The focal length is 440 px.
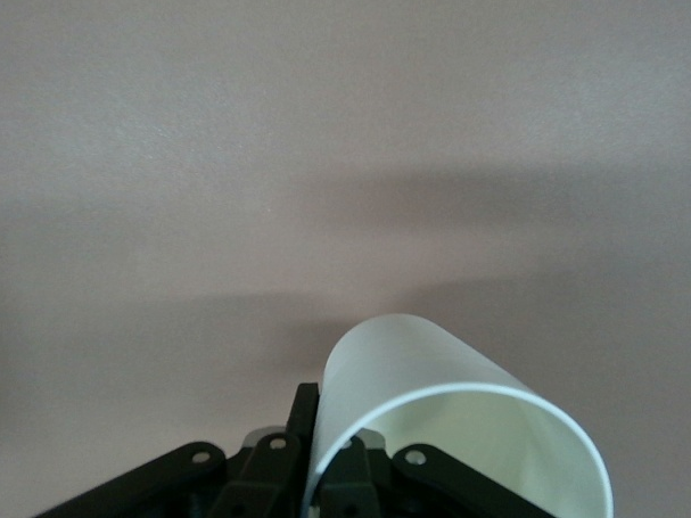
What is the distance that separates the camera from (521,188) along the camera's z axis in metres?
0.237

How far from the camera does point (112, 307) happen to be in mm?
247

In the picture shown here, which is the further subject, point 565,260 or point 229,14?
point 565,260

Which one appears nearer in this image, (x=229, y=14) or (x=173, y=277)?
(x=229, y=14)

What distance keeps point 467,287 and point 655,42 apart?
15.7 centimetres

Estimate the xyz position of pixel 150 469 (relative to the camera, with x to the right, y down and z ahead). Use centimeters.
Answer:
(-4.7, 5.1, 10.6)

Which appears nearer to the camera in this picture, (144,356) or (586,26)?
(586,26)

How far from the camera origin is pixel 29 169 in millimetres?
232

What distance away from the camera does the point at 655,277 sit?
0.248 meters

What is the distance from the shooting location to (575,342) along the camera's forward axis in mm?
255

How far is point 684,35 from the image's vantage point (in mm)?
223

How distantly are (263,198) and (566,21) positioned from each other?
179mm

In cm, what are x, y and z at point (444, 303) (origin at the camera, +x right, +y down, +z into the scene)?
(5.6, 2.5, 24.9)

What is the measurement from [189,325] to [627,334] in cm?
25.3

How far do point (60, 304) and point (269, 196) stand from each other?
0.437 ft

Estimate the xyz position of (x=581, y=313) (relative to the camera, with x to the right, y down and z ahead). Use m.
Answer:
(0.136, 0.031, 0.251)

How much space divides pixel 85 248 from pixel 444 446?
209 mm

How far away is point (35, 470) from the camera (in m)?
0.267

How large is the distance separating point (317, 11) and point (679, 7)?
182 mm

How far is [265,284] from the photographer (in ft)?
0.806

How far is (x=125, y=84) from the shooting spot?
22.4cm
